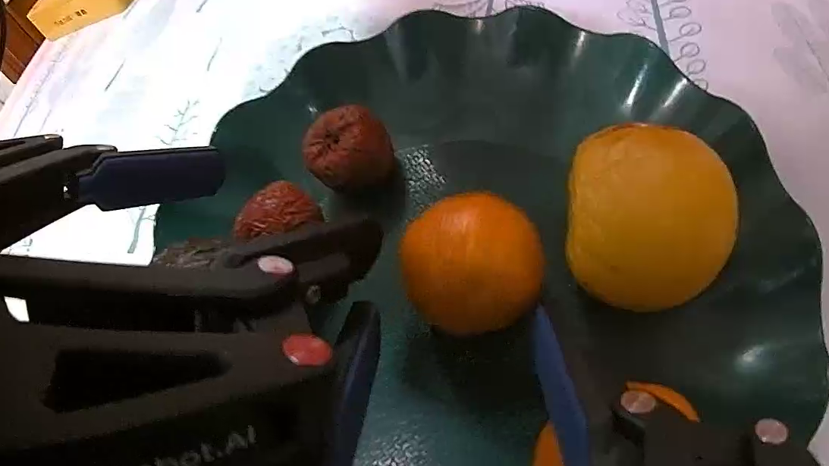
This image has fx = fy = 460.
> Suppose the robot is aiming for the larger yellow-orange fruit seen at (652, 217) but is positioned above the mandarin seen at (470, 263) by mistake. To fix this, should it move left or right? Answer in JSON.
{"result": "right"}
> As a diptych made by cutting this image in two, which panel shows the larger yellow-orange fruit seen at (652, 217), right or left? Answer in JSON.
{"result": "right"}
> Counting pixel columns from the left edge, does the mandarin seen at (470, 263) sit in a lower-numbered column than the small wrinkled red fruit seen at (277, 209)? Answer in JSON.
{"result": "no"}
